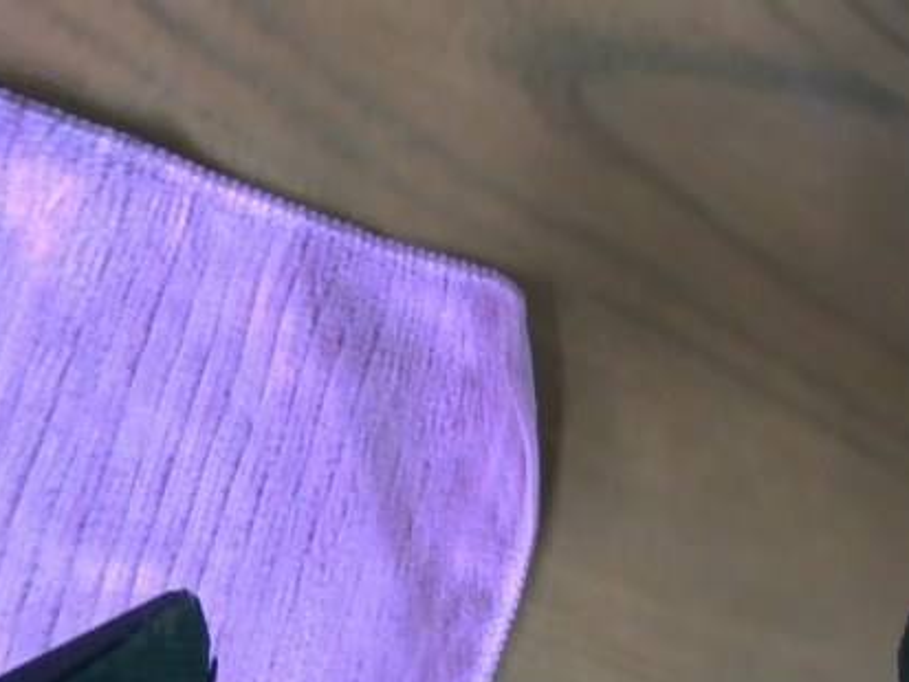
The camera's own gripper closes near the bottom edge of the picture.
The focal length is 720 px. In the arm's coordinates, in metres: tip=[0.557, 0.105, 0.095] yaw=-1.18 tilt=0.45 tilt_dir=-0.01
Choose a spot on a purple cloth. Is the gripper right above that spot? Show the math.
Purple cloth: pixel (192, 388)
Going straight down, the gripper lands at: (481, 518)
Offset right in the image ≈ -0.072 m
Offset up in the image ≈ 0.034 m
Image right, in the arm's axes = (cos(yaw), sin(yaw)) = (cos(-1.18), sin(-1.18)) = (0.381, -0.925)
Image up, in the arm's axes = (-sin(yaw), cos(yaw)) = (0.925, 0.381)
Move = offset right * image right + offset up * image up = -0.072 * (0.381, -0.925) + 0.034 * (0.925, 0.381) = (0.004, 0.080) m
Goal = tip + move = (0.557, 0.105) + (0.004, 0.080) = (0.561, 0.185) m
Length of the move = sqrt(0.004^2 + 0.080^2) = 0.080 m
Lined up (within 0.02 m)? 0.080 >= 0.02, so no
